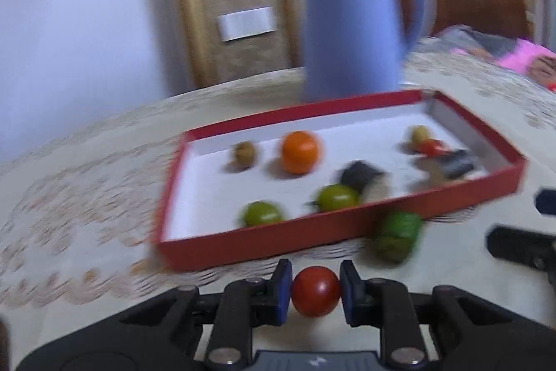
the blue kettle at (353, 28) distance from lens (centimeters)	37.1
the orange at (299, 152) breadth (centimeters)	3.9
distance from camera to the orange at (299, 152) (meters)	0.284
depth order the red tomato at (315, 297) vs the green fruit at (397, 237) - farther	green fruit
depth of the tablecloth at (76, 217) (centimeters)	28.0
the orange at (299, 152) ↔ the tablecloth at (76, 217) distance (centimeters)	26.9
